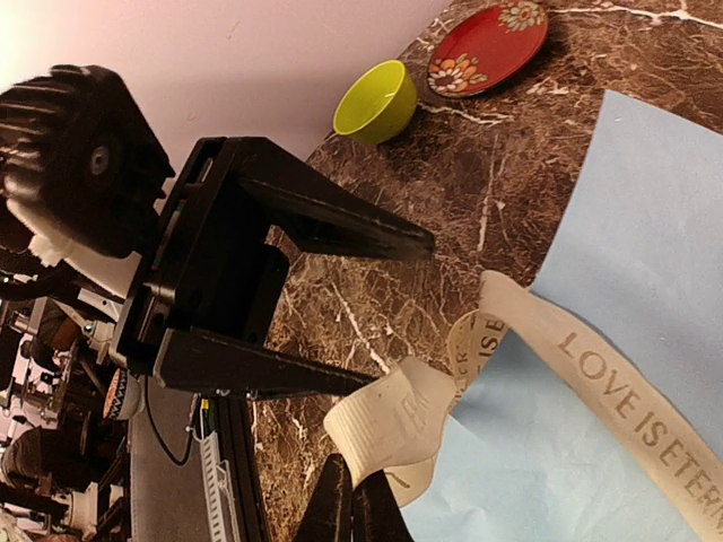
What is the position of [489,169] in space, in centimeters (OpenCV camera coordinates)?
(12.0, -8.8, 31.3)

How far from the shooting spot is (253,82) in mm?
532

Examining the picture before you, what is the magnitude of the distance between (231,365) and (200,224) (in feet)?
0.168

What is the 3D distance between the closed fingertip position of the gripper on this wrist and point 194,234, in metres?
0.093

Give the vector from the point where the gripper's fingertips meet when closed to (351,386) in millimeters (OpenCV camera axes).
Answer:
(0, -16, 25)

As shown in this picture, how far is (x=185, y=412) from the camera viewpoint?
0.560 metres

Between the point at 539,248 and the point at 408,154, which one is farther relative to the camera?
the point at 408,154

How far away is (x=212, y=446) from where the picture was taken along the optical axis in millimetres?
457

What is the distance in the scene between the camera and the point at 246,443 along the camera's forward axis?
0.410 m

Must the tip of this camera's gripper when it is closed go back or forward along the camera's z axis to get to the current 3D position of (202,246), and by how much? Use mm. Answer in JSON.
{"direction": "forward", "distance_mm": 39}

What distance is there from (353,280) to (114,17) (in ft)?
1.704

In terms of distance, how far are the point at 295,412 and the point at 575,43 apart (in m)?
0.459

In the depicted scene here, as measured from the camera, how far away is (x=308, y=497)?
1.017 feet

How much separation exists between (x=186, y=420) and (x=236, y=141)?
0.541 metres

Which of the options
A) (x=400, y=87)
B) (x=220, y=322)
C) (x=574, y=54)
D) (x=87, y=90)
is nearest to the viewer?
(x=87, y=90)

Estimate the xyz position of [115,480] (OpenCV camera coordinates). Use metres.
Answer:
(-0.559, 0.495, 0.709)

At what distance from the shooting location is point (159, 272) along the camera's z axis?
12.8 centimetres

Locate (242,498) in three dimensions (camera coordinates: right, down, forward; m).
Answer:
(-0.124, 0.258, 0.376)

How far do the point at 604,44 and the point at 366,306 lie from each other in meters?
0.337

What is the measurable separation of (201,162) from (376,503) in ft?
0.456

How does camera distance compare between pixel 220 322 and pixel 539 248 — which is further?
pixel 539 248

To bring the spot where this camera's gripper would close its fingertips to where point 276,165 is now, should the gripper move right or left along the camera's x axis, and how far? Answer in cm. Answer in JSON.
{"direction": "left", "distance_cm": 2.8}

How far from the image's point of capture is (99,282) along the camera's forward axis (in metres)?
0.149

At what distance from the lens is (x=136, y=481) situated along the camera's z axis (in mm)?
632

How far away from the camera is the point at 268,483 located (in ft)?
1.170

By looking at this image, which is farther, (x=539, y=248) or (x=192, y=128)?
(x=192, y=128)

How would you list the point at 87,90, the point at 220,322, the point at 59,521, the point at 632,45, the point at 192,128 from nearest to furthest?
1. the point at 87,90
2. the point at 220,322
3. the point at 632,45
4. the point at 192,128
5. the point at 59,521
